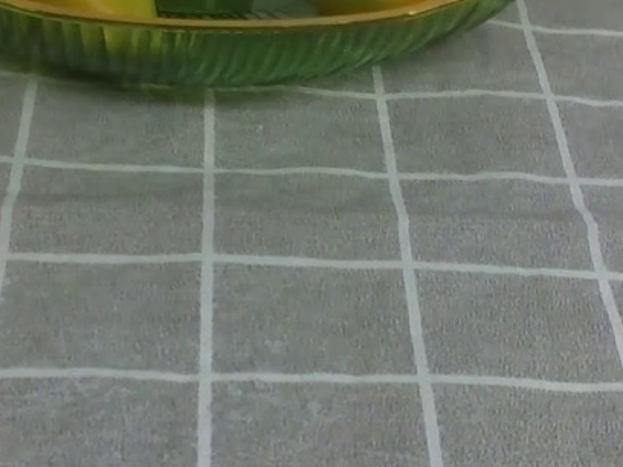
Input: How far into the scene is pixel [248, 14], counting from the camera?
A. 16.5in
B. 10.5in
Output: A
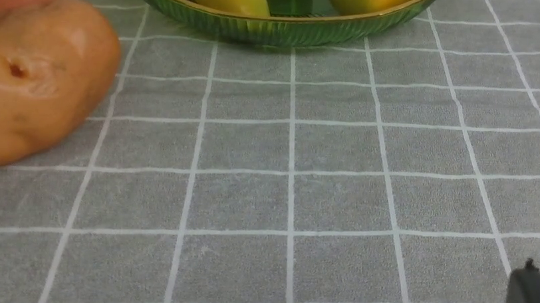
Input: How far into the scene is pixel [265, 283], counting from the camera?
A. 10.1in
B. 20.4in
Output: A
